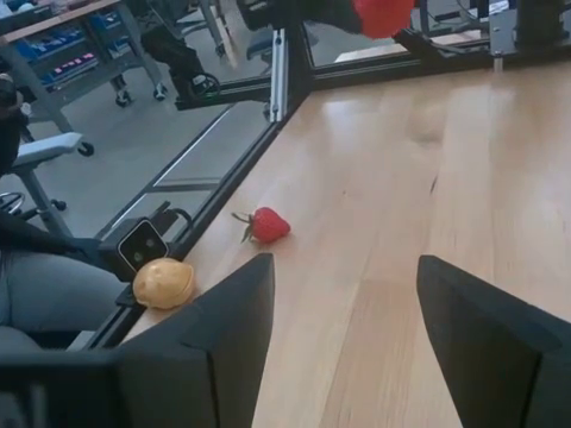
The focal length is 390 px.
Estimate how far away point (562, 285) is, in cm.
25.4
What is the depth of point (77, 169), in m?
3.600
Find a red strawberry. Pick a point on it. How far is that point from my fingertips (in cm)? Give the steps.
Where the fingertips would meet: at (351, 278), depth ≈ 10.9 cm
Red strawberry: at (269, 227), depth ≈ 36.1 cm
Forward = object depth - fingertip depth = 36.1 - 10.9 = 25.2 cm
Right of the fingertips ≈ -5.2 cm
Down from the fingertips ≈ -0.5 cm
Total distance = sqrt(forward^2 + right^2 + down^2) = sqrt(25.2^2 + (-5.2)^2 + (-0.5)^2) = 25.7 cm
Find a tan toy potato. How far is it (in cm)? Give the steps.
Position in the image: (163, 284)
Opposite edges: (133, 283), (194, 283)
Apparent span = 194 - 133 = 61 px
Real span ≈ 5.2 cm
Distance from the camera = focal length * real span / apparent span = 390 * 5.2 / 61 = 33.2 cm
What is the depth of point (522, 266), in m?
0.274
